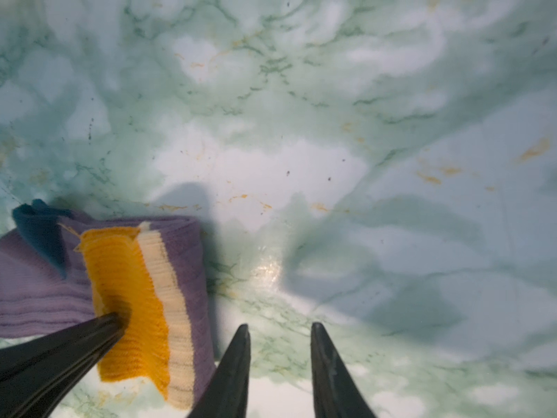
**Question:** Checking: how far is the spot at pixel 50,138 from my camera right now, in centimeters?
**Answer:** 14.5

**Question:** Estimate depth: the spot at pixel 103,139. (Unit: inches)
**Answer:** 5.2

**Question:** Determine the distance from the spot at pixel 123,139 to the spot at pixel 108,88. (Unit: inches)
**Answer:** 1.0

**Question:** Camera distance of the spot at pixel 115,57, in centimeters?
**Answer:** 11.7

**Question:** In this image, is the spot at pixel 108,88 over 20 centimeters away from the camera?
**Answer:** No

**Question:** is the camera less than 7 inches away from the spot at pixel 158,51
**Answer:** Yes

